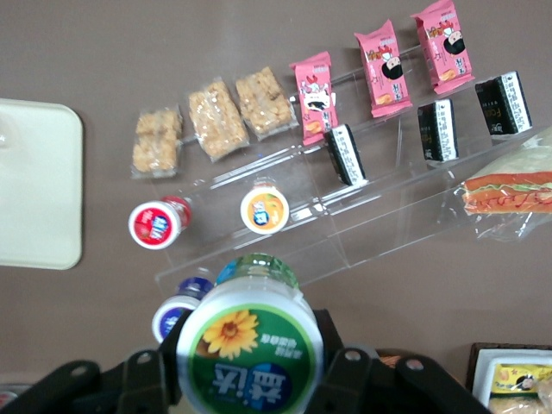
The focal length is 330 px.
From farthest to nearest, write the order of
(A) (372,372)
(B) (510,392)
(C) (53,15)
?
(B) (510,392) > (C) (53,15) > (A) (372,372)

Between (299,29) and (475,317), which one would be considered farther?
(475,317)

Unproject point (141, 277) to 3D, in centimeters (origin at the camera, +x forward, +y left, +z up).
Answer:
(56.5, 23.7, -11.9)

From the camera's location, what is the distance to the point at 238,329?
11.8cm

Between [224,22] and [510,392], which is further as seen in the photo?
[510,392]

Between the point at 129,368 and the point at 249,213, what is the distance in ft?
0.936

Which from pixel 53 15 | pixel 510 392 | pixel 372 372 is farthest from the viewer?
pixel 510 392

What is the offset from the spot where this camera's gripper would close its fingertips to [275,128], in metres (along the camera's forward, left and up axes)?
(0.326, -0.004, 0.168)

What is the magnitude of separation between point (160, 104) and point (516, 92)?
492 mm

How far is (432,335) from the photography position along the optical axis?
1.958 feet

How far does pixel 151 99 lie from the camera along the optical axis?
1.719 feet

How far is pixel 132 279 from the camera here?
0.565 m

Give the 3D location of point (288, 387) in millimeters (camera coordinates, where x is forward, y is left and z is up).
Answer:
(120, -3, -65)

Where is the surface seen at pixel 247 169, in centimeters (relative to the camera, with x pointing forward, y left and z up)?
(54.0, 5.3, 6.2)

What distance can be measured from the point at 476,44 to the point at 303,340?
1.947 ft

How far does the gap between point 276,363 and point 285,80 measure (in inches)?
18.91

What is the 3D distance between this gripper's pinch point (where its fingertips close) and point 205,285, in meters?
0.258

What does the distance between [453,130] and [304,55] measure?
25.6 cm

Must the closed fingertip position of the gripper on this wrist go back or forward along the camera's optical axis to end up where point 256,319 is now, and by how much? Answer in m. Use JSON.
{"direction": "back", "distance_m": 0.037}

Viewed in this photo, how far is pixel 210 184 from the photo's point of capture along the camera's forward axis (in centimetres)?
54.3

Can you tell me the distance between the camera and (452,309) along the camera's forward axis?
0.590 meters

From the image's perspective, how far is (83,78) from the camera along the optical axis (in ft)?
1.696

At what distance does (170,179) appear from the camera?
54.2cm

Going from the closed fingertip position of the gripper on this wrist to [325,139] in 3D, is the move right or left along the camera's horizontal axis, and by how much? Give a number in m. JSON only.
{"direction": "right", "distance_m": 0.068}

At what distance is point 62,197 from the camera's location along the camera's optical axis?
1.772 feet

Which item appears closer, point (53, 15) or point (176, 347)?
point (176, 347)

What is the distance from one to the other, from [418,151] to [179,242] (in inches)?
16.74
